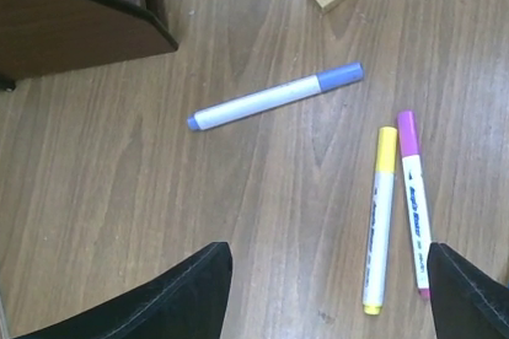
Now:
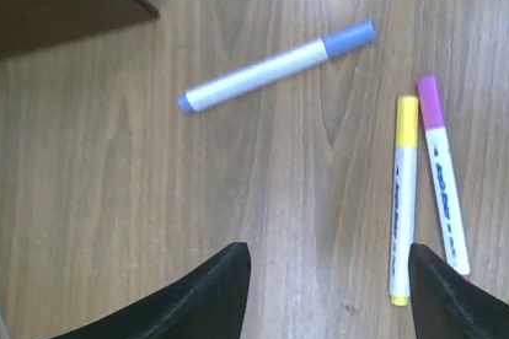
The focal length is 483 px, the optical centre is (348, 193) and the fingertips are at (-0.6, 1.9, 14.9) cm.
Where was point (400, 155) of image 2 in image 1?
[379, 178]
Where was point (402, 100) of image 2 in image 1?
[383, 130]
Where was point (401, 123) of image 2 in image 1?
[381, 150]
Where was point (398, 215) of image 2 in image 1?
[375, 231]
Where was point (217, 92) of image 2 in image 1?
[221, 115]
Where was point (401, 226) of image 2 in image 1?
[376, 241]
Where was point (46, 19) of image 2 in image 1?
[81, 41]
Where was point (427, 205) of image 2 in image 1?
[400, 224]
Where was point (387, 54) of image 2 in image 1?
[372, 92]
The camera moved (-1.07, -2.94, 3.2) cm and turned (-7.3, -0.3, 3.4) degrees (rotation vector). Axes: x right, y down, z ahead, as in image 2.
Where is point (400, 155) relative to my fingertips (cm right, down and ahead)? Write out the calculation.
In image 1: (379, 178)
Lens distortion: small
With the camera's turn undone = (379, 178) rotated by (7.3, 0.3, -3.4) degrees = (379, 114)
Shift in y = 114 − 155 = -41 px
Pixels from centre = 114 − 193 = -79 px
Depth = (focal length × move down − pixels from centre × move ahead) ÷ shift = (483 × (-2.94) − (-79) × 3.2) ÷ (-41) = (-1420.02 − (-252.8)) ÷ (-41) = -1167.22 ÷ (-41) = 28.5 cm
Right of the camera = (x − centre x) × depth ÷ focal length = (400 − 348) × 28.5 ÷ 483 = 3.1 cm
Down from the camera = (y − centre y) × depth ÷ focal length = (155 − 193) × 28.5 ÷ 483 = -2.2 cm
Offset = (right, down, depth) − fingertips = (3.1, -2.2, 28.5) − (-0.6, 1.9, 14.9) = (3.7, -4.1, 13.6) cm
Would closing now pinch that exact spot? no
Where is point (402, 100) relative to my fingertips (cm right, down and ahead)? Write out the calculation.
In image 1: (383, 130)
Lens distortion: small
With the camera's turn undone = (383, 130) rotated by (7.3, 0.3, -3.4) degrees = (381, 64)
Shift in y = 64 − 100 = -36 px
Pixels from centre = 64 − 193 = -129 px
Depth = (focal length × move down − pixels from centre × move ahead) ÷ shift = (483 × (-2.94) − (-129) × 3.2) ÷ (-36) = (-1420.02 − (-412.8)) ÷ (-36) = -1007.22 ÷ (-36) = 28.0 cm
Right of the camera = (x − centre x) × depth ÷ focal length = (402 − 348) × 28.0 ÷ 483 = 3.1 cm
Down from the camera = (y − centre y) × depth ÷ focal length = (100 − 193) × 28.0 ÷ 483 = -5.4 cm
Offset = (right, down, depth) − fingertips = (3.1, -5.4, 28.0) − (-0.6, 1.9, 14.9) = (3.7, -7.3, 13.1) cm
Would closing now pinch that exact spot? no
